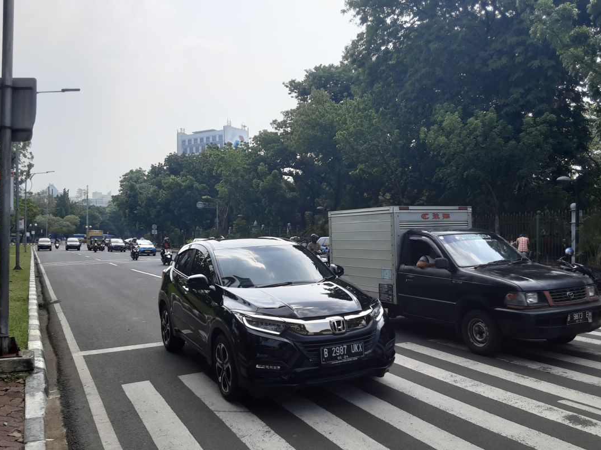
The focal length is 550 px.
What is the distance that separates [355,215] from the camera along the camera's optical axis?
10773mm

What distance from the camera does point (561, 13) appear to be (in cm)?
1792

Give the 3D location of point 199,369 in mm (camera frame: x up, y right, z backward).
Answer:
(-1867, -1310, -7166)

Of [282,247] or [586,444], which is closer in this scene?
[586,444]

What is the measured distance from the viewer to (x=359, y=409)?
17.6ft

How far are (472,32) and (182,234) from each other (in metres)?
59.4

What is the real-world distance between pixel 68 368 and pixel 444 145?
1819cm

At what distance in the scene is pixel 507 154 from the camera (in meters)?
22.0

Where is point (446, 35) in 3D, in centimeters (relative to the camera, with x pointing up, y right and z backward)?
(854, 655, -2484)

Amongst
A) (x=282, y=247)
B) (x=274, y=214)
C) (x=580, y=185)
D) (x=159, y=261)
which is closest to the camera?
(x=282, y=247)

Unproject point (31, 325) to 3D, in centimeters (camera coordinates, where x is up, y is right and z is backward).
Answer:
(-173, -464, -959)

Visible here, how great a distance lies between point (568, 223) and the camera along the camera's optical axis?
2116 cm

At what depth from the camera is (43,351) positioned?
804 centimetres

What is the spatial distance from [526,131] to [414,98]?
6330mm

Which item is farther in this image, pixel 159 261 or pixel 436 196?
pixel 159 261

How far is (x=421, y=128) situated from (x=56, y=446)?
22508 millimetres

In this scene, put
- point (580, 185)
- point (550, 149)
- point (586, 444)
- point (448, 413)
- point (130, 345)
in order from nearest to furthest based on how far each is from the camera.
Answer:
point (586, 444)
point (448, 413)
point (130, 345)
point (550, 149)
point (580, 185)

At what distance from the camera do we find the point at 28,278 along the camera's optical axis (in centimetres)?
2089

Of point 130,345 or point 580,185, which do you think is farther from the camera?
point 580,185

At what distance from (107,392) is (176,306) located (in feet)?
5.54

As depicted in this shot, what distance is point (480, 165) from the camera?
22414 mm

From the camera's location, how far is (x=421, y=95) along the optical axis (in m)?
26.5

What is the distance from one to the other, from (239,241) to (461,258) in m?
3.39
